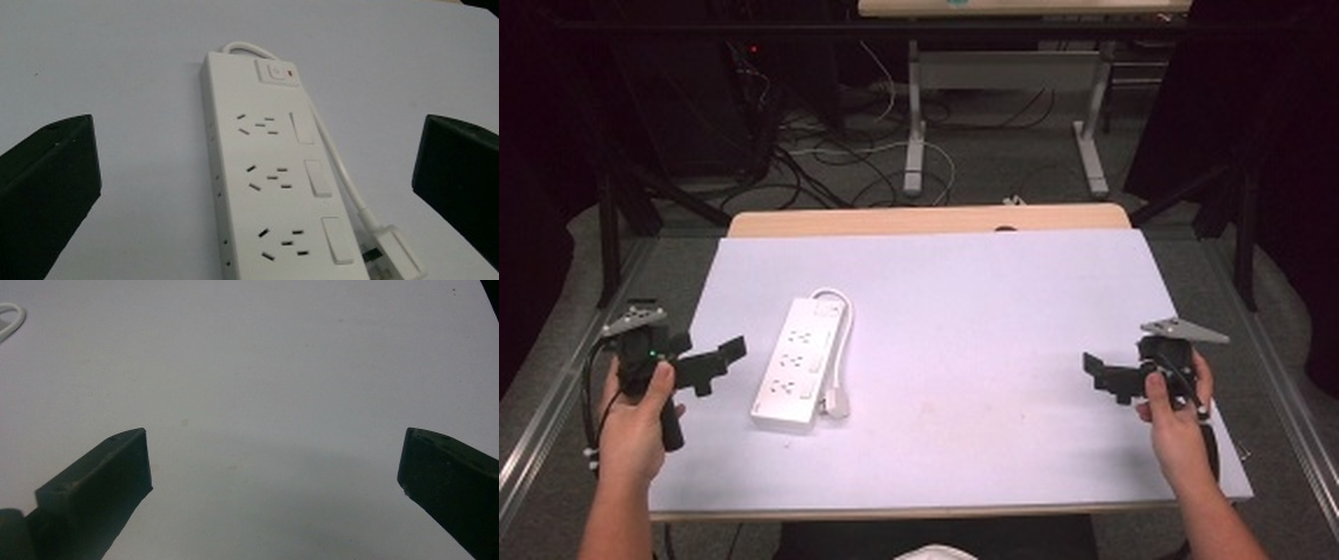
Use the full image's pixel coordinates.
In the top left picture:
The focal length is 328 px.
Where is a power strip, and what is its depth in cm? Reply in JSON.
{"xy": [276, 184], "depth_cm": 22.1}
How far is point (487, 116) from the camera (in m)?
0.40
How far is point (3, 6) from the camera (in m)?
0.27
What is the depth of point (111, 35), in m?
0.29
